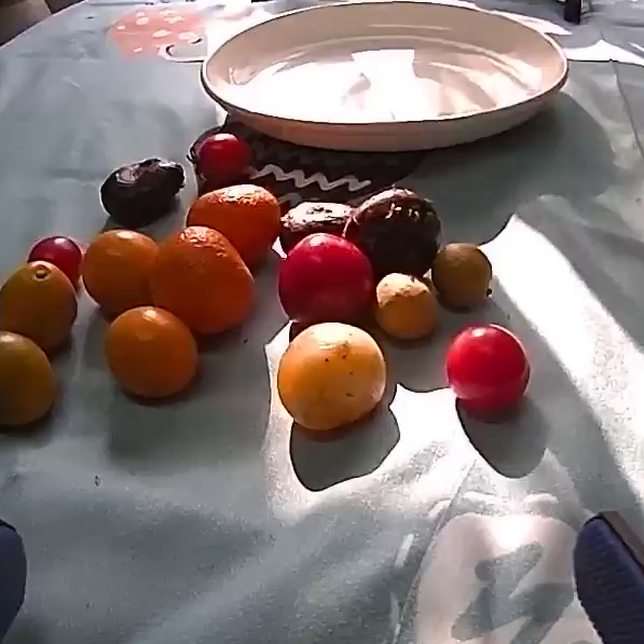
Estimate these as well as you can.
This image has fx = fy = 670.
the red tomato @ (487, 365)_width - 30 mm.
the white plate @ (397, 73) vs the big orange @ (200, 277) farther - The white plate.
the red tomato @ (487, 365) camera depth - 227 mm.
